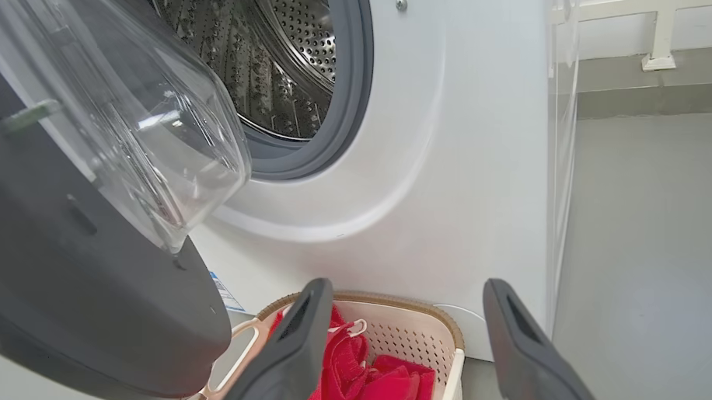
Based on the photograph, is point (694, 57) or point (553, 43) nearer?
point (553, 43)

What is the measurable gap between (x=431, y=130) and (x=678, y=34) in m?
1.215

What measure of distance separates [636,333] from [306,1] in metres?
0.782

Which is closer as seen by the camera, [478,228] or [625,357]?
[478,228]

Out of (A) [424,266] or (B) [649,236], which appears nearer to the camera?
(A) [424,266]

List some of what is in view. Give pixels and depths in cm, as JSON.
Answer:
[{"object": "steel drum", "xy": [271, 43], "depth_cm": 81.5}]

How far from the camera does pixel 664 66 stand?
987mm

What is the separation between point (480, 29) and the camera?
0.892 ft

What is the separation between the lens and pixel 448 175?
35.0cm

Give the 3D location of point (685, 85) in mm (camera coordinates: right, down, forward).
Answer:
(807, -287, 892)

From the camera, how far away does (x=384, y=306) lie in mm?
491

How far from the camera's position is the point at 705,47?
1047mm

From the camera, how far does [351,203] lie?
17.79 inches

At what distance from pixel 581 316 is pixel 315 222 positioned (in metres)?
0.429

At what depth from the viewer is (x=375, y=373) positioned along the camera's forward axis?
0.453 meters

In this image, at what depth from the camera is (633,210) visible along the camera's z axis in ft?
2.298

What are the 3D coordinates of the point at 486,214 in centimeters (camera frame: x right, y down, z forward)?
(12.4, 1.3, 35.6)

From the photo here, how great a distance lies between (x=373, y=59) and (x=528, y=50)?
0.131m
